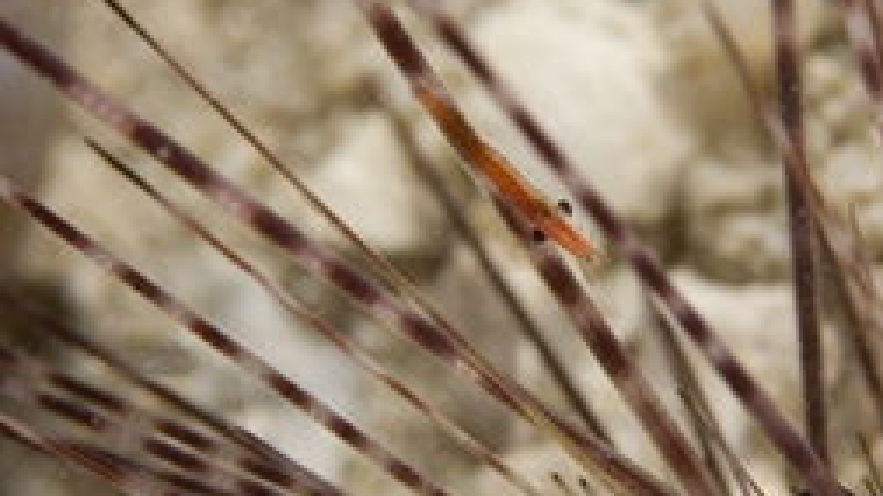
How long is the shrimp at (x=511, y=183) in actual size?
1.7 cm

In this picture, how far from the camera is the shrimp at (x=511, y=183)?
13.4 cm

